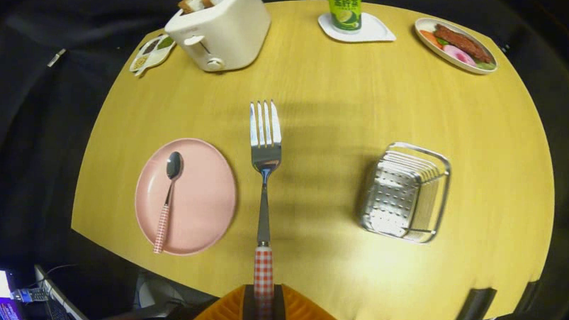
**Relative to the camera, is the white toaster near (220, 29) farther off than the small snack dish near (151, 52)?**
No

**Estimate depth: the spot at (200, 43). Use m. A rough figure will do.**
Estimated at 0.33 m.

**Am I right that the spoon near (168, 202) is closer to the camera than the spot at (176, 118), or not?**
Yes

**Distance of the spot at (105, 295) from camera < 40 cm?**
No

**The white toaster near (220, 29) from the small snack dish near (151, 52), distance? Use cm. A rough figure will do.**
They're about 41 cm apart.

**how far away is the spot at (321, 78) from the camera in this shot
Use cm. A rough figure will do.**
38 cm.

